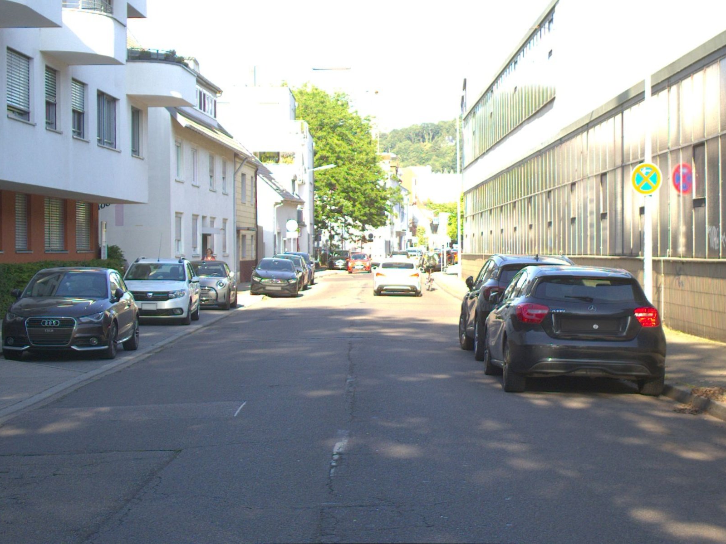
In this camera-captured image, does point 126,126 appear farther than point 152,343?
Yes

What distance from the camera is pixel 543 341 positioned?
1701 centimetres

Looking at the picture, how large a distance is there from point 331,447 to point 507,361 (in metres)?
7.61

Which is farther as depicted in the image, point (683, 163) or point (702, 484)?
point (683, 163)

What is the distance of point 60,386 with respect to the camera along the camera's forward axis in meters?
18.8

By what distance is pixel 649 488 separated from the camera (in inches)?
409

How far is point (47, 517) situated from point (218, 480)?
5.13 ft

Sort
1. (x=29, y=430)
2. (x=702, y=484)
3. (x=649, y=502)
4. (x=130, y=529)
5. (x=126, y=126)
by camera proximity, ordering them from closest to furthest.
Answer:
1. (x=130, y=529)
2. (x=649, y=502)
3. (x=702, y=484)
4. (x=29, y=430)
5. (x=126, y=126)

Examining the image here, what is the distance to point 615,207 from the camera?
35.8 metres

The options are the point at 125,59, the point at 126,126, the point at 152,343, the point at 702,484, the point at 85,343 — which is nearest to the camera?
the point at 702,484

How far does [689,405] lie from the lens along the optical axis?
16.7 meters

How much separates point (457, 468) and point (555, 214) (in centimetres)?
3689

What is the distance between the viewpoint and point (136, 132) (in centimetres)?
4644

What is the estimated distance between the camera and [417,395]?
1683 cm

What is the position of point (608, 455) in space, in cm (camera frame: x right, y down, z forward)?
(193, 143, 1220)

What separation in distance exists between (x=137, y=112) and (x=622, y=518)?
127 ft

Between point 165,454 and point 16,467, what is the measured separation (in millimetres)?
1169

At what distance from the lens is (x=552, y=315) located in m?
17.0

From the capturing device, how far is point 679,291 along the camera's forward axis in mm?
27737

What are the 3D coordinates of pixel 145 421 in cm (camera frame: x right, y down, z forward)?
(-201, 138, 1441)

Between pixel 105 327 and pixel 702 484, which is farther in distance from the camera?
pixel 105 327

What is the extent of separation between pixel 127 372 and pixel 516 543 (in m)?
12.8

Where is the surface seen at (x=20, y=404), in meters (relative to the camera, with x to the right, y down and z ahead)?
(-3.64, 1.39, 16.51)
